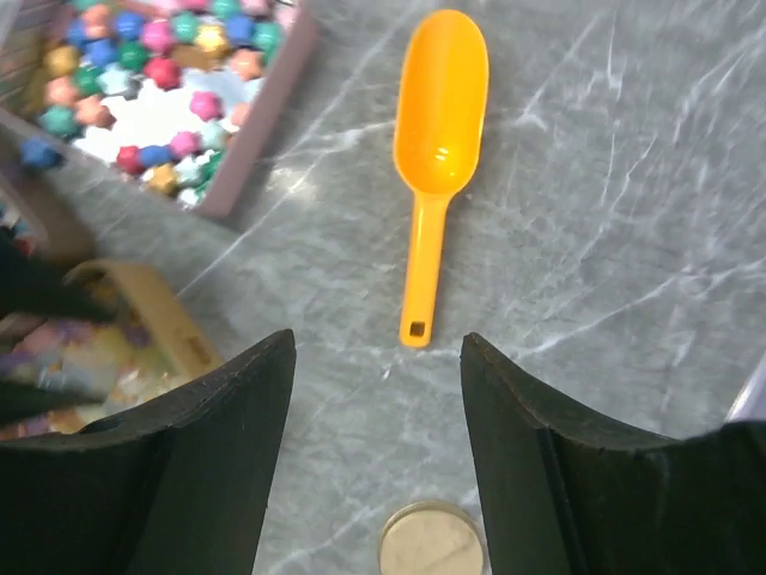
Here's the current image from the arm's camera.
tool tip to the yellow scoop at [445, 74] along axis (mm):
229
lateral gap to the yellow scoop at [445, 74] (mm; positive means left):
-39
